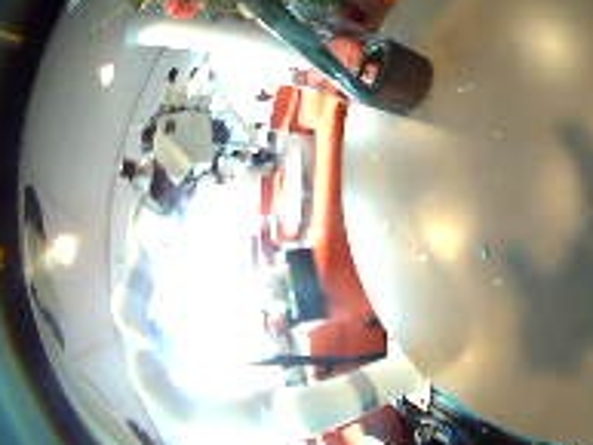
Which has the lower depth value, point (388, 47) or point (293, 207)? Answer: point (388, 47)
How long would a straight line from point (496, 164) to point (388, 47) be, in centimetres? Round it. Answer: 23 centimeters
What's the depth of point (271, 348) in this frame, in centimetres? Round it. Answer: 514 centimeters
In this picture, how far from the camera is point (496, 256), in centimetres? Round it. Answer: 19 centimeters
